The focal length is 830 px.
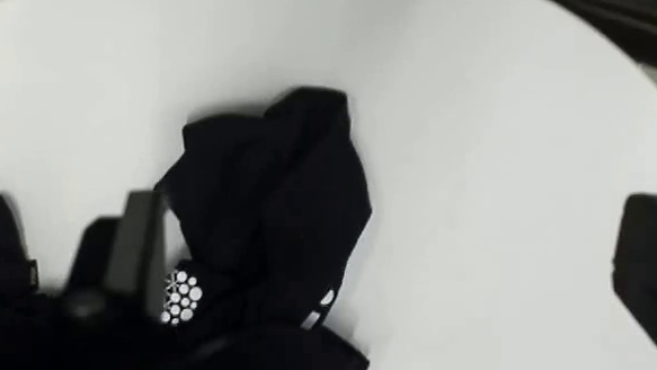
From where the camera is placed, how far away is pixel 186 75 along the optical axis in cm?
58.2

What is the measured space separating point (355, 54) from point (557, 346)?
330mm

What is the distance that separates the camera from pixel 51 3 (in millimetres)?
539

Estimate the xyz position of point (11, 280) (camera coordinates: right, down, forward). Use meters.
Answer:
(-0.229, 0.069, 0.583)

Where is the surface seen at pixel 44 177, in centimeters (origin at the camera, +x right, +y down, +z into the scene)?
(-20.5, -0.5, 57.9)

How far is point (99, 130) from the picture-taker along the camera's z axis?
0.58 m

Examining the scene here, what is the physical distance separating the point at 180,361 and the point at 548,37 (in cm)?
58.4

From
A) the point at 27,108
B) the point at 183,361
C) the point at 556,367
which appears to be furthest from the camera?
the point at 556,367

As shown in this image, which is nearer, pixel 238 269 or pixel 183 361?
pixel 183 361

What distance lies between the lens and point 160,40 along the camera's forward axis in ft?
1.86

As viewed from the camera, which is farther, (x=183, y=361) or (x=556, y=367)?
(x=556, y=367)

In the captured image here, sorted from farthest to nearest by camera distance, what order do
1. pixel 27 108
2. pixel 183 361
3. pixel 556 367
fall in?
pixel 556 367, pixel 27 108, pixel 183 361

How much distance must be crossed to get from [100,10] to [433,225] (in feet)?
1.02

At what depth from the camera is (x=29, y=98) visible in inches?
21.88

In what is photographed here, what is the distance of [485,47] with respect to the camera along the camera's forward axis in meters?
0.63

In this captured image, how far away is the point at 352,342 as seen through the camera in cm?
70.7

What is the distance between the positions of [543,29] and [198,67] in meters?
0.26

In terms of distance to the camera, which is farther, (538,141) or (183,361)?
(538,141)

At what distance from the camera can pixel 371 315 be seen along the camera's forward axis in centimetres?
69.9

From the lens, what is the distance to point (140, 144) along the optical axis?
59.2 cm

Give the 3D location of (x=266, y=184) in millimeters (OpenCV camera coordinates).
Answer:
(-47, -1, 615)

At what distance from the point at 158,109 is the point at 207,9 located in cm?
8.1

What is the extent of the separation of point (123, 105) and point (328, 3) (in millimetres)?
164
